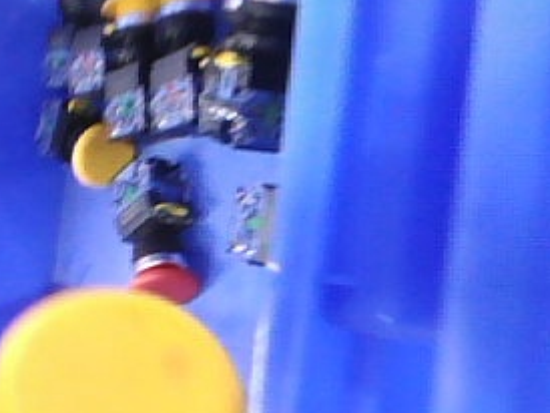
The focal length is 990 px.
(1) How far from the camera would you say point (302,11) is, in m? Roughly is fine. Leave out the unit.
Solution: 0.24
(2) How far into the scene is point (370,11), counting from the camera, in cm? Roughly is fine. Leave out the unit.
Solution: 23
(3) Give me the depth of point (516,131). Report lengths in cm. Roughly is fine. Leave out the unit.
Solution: 19
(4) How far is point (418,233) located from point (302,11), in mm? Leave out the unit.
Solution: 58
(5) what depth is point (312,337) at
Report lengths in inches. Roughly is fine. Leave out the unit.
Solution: 9
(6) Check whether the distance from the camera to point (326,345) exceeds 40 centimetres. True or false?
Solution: False.
